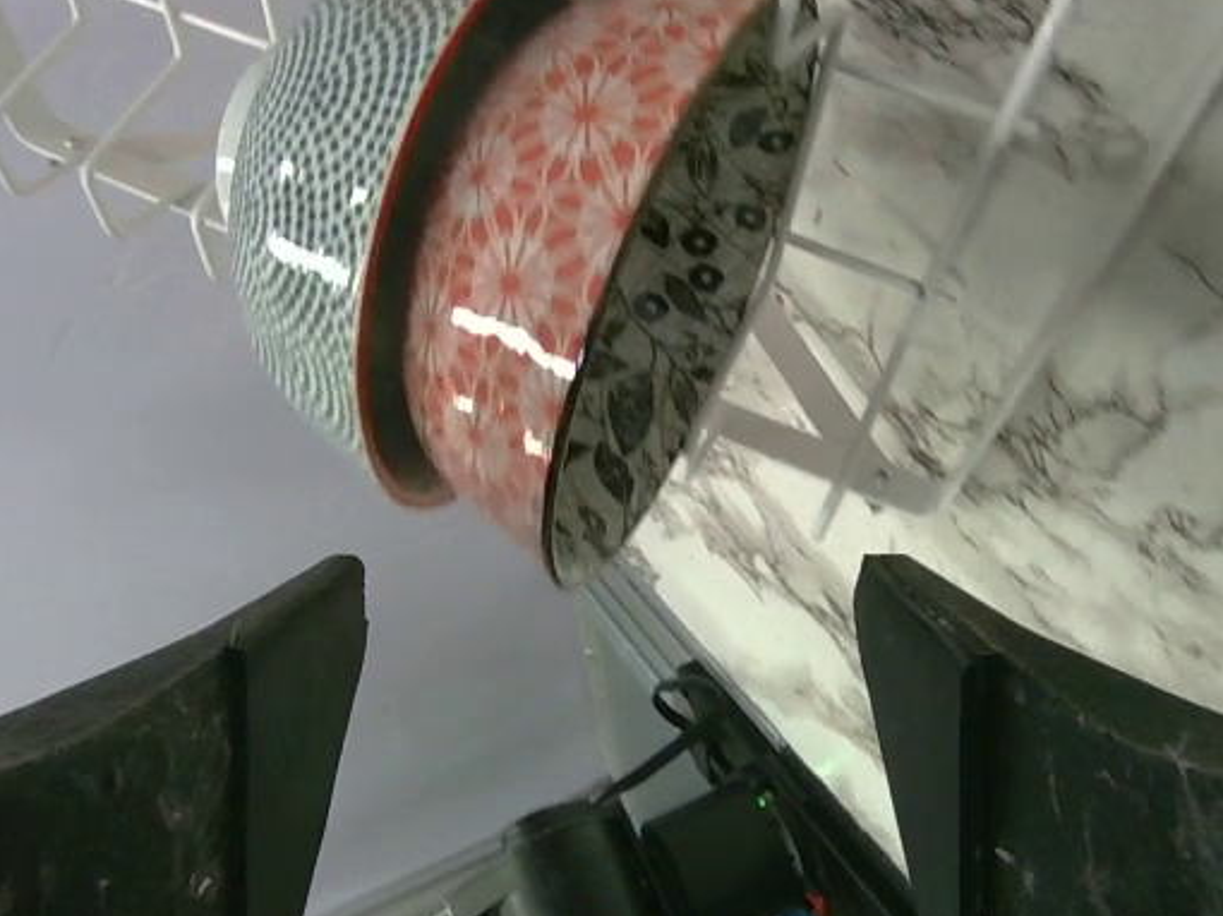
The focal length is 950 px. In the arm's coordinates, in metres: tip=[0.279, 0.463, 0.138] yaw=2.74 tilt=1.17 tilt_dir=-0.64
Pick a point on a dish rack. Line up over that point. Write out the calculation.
Dish rack: at (993, 281)
Going straight down, the gripper lands at: (1153, 399)
Offset right in the image ≈ -0.047 m
Offset up in the image ≈ 0.004 m
Image right, in the arm's axes = (cos(yaw), sin(yaw)) = (cos(2.74), sin(2.74)) = (-0.920, 0.391)
Image up, in the arm's axes = (-sin(yaw), cos(yaw)) = (-0.391, -0.920)
Move = offset right * image right + offset up * image up = -0.047 * (-0.920, 0.391) + 0.004 * (-0.391, -0.920) = (0.042, -0.022) m
New position = tip + move = (0.279, 0.463) + (0.042, -0.022) = (0.321, 0.441) m
Length of the move = sqrt(0.042^2 + (-0.022)^2) = 0.047 m
Lined up before moving (within 0.02 m)? 0.047 >= 0.02, so no
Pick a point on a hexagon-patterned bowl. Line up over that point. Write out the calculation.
Hexagon-patterned bowl: at (365, 99)
Going straight down, the gripper lands at: (1153, 399)
Offset right in the image ≈ -0.044 m
Offset up in the image ≈ 0.063 m
Image right, in the arm's axes = (cos(yaw), sin(yaw)) = (cos(2.74), sin(2.74)) = (-0.920, 0.391)
Image up, in the arm's axes = (-sin(yaw), cos(yaw)) = (-0.391, -0.920)
Move = offset right * image right + offset up * image up = -0.044 * (-0.920, 0.391) + 0.063 * (-0.391, -0.920) = (0.016, -0.075) m
New position = tip + move = (0.279, 0.463) + (0.016, -0.075) = (0.295, 0.388) m
Length of the move = sqrt(0.016^2 + (-0.075)^2) = 0.077 m
Lined up before moving (within 0.02 m)? 0.077 >= 0.02, so no
